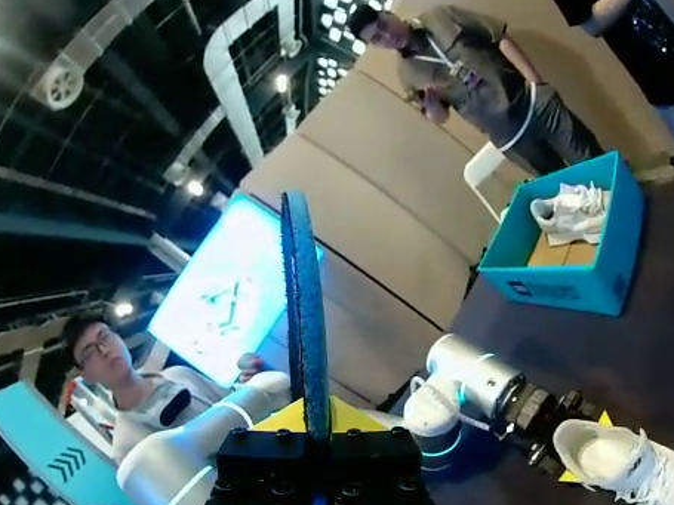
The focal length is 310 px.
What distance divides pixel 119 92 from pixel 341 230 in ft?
13.180

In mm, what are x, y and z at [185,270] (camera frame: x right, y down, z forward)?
(-897, 92, 1704)

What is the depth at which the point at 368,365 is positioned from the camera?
209.8cm

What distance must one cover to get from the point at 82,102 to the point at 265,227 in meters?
3.727

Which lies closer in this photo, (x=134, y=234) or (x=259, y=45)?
(x=259, y=45)

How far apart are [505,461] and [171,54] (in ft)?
17.443

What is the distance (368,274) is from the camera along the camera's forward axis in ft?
6.720

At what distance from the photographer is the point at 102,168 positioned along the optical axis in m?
3.985

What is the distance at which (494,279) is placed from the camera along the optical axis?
702mm

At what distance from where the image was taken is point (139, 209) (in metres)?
5.304

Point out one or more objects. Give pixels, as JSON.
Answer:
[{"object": "shoe", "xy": [633, 470]}, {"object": "insole", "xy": [302, 305]}]

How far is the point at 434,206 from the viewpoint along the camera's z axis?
2328 mm

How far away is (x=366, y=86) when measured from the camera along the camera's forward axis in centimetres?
231.1

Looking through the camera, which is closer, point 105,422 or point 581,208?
point 581,208

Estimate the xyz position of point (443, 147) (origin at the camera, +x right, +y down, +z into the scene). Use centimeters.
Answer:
(87.8, -87.9, 237.4)

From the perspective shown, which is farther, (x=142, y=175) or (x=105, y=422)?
(x=142, y=175)

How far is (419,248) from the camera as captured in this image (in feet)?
7.285

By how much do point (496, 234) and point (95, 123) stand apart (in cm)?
503.6
